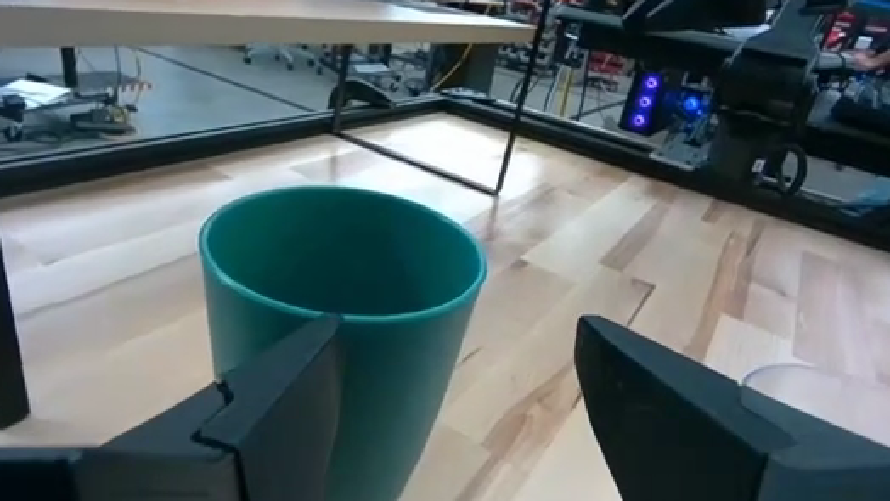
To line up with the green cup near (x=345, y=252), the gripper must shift left.
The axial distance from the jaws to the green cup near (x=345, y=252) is 7.7cm.
